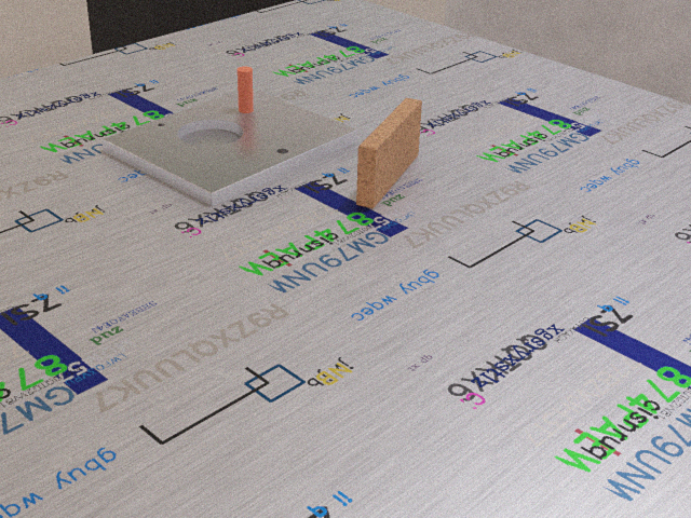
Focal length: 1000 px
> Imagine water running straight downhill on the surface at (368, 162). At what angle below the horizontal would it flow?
90 degrees
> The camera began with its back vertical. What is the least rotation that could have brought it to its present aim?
32 degrees
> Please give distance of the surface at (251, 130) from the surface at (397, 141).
4.6 inches
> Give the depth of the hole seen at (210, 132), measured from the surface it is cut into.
0.3 inches
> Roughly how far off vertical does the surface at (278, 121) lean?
90 degrees
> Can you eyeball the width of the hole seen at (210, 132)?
1.8 inches
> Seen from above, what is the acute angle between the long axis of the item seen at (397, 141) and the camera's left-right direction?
67 degrees
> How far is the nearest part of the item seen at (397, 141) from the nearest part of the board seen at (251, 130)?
1.4 inches
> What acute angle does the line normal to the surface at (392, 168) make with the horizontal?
0 degrees
